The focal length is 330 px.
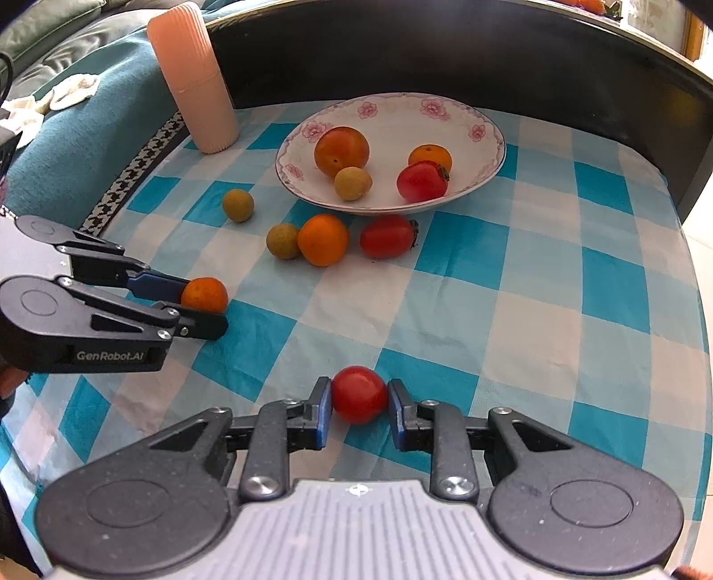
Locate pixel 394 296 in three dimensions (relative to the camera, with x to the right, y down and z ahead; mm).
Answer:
(22, -9, 203)

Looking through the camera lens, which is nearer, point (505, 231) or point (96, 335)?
point (96, 335)

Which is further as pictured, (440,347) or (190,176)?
(190,176)

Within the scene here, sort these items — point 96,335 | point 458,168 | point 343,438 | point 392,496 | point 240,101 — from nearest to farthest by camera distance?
1. point 392,496
2. point 96,335
3. point 343,438
4. point 458,168
5. point 240,101

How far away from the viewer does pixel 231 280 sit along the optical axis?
0.758 feet

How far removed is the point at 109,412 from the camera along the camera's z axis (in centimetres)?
18.7

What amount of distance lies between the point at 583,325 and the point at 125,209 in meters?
0.453

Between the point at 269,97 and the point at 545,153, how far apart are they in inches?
13.61

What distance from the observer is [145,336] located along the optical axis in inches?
4.91

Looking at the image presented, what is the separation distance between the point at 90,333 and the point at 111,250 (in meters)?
0.106

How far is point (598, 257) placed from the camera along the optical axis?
0.190 meters

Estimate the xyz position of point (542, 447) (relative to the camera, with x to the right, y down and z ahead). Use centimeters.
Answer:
(4.8, 3.6, 7.2)

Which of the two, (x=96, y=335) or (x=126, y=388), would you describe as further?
(x=126, y=388)

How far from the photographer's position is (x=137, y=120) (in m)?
0.285

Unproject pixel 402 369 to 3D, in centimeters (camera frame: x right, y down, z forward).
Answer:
(2.4, 3.2, 17.8)

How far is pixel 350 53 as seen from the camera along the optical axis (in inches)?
11.07

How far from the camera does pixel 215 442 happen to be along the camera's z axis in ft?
0.235

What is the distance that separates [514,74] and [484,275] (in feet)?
0.735

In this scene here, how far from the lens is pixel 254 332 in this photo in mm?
205

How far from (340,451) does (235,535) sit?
0.123 m

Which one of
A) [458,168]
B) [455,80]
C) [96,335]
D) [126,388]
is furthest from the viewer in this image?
[455,80]

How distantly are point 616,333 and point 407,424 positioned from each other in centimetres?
16.1

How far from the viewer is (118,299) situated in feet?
0.425
